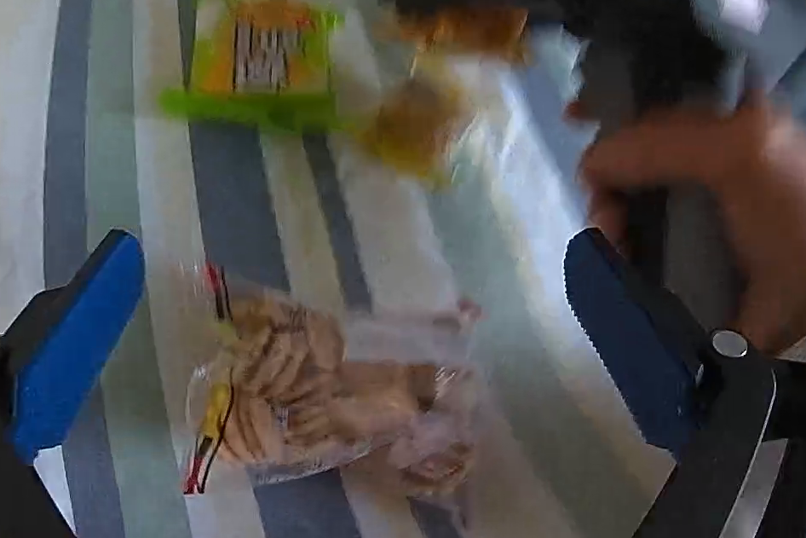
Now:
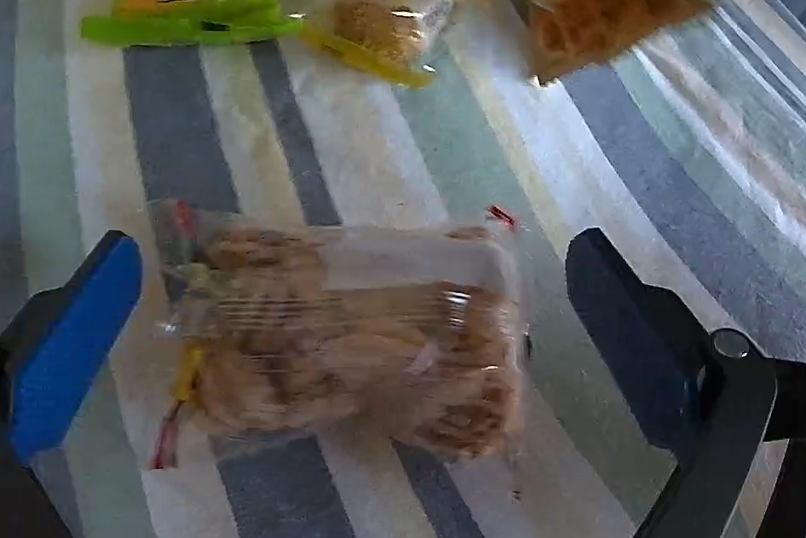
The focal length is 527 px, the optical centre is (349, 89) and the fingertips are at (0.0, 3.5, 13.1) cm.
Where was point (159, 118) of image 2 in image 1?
[220, 189]
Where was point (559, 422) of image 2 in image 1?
[522, 471]
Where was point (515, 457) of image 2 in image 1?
[482, 497]
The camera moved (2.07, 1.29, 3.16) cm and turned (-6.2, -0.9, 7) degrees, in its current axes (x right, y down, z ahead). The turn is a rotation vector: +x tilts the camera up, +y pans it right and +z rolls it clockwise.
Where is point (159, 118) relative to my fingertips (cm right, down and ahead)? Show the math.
Same point in image 1: (220, 189)
Lens distortion: small
Corrected for the turn = (220, 189) rotated by (6.2, 0.9, -7) degrees = (240, 145)
Disparity in x = 240 - 159 = 81 px
Pixels from centre = 240 - 349 = -109 px
Depth = (focal length * move right - pixels from centre * move ahead) / disparity = (527 * 2.07 - (-109) * 3.16) / 81 = (1090.89 - (-344.44)) / 81 = 1435.33 / 81 = 17.7 cm
Right of the camera ≈ -6.7 cm
Down from the camera ≈ 1.0 cm
Offset = (right, down, depth) - fingertips = (-6.7, 1.0, 17.7) - (0.0, 3.5, 13.1) = (-6.7, -2.5, 4.6) cm
Between the fingers? no
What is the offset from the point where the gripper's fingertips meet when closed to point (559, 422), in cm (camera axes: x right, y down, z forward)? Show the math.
Same point in image 1: (522, 471)
Lens distortion: too large to triangulate
Estimated depth ≈ 12.4 cm
Right of the camera ≈ 6.2 cm
Down from the camera ≈ 9.8 cm
Offset = (right, down, depth) - fingertips = (6.2, 9.8, 12.4) - (0.0, 3.5, 13.1) = (6.2, 6.3, -0.7) cm
Between the fingers? no
